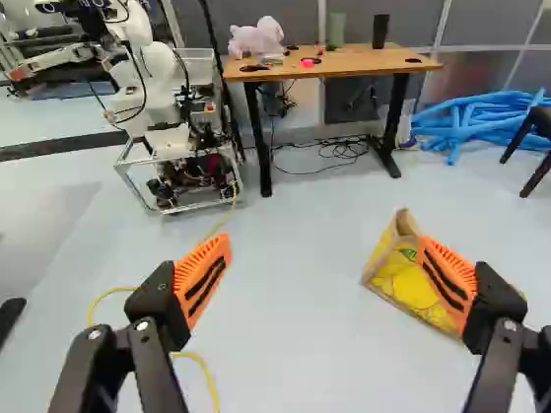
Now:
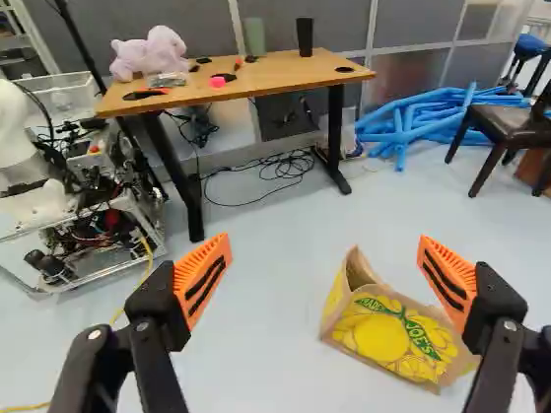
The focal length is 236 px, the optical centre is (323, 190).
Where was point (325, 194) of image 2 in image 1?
[376, 175]
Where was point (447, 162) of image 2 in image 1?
[501, 162]
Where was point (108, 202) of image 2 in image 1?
[217, 148]
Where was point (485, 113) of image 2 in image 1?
[548, 115]
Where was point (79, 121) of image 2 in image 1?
[196, 87]
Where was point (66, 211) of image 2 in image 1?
[189, 149]
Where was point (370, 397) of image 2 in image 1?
[399, 334]
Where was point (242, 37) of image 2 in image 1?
[325, 30]
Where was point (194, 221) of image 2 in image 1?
[265, 180]
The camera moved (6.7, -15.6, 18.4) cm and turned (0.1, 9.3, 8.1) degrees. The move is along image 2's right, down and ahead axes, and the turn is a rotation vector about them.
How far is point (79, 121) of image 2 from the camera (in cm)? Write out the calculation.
Same point in image 1: (196, 87)
Lens distortion: too large to triangulate
Depth by eye ≈ 97.2 cm
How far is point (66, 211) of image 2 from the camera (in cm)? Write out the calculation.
Same point in image 1: (189, 149)
Lens distortion: too large to triangulate
Depth by eye ≈ 77.5 cm
